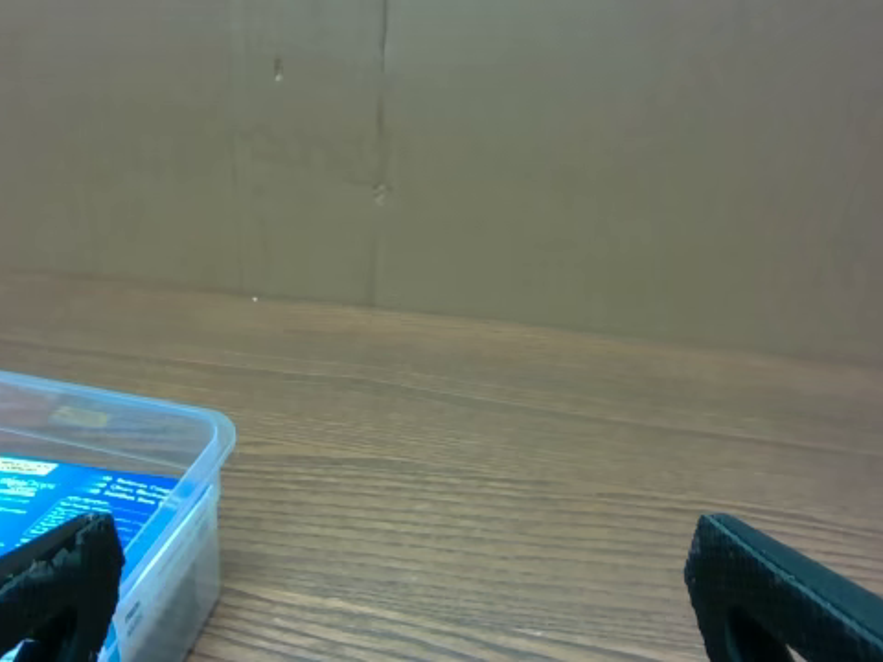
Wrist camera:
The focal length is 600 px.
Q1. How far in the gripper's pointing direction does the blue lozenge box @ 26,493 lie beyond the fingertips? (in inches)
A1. 5.4 in.

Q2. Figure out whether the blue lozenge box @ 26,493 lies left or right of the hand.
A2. Left.

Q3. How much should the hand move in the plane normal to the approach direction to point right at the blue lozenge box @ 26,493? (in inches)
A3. 6.5 in to the left, then 4.2 in down.

